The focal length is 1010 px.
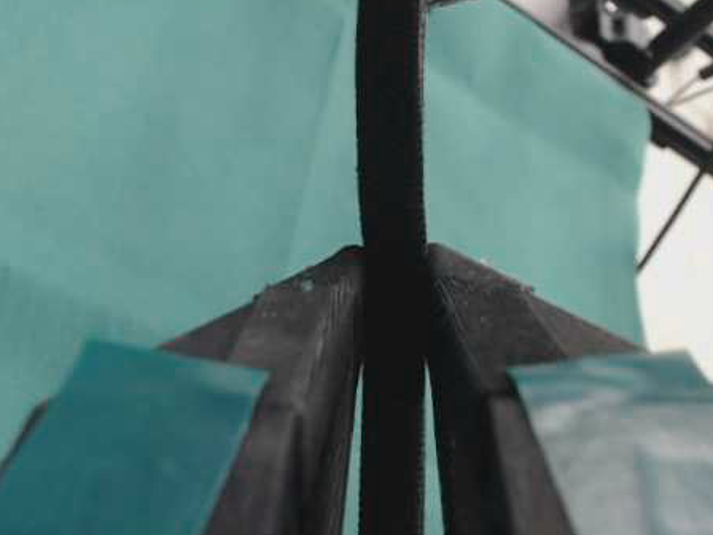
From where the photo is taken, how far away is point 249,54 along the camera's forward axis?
1.626 feet

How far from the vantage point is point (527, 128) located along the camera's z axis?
0.610m

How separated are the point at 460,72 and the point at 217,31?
166 millimetres

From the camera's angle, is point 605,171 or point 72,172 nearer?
point 72,172

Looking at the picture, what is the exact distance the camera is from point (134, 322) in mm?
373

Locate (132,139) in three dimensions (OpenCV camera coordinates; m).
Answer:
(-0.093, -0.053, 0.421)

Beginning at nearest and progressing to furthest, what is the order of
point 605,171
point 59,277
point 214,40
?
point 59,277 → point 214,40 → point 605,171

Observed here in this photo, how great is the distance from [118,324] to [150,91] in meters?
0.122

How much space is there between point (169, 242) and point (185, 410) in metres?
0.328

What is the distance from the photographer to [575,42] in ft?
2.374

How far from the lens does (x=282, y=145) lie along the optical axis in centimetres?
47.3

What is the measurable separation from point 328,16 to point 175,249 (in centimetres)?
19.9

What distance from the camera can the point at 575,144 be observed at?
2.086 ft

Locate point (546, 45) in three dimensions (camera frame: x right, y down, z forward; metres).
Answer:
(0.126, -0.147, 0.665)

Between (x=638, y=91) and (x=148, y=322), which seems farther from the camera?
(x=638, y=91)

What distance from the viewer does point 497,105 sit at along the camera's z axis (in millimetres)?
601

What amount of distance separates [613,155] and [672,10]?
0.711 feet

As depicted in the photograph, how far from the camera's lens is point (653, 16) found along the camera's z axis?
80.1 cm

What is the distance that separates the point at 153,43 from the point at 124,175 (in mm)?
84

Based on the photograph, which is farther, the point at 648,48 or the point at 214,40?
the point at 648,48

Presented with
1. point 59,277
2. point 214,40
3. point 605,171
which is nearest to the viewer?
point 59,277

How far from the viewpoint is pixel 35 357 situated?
0.343 metres

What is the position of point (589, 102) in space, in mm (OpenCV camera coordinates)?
(154, -109, 664)
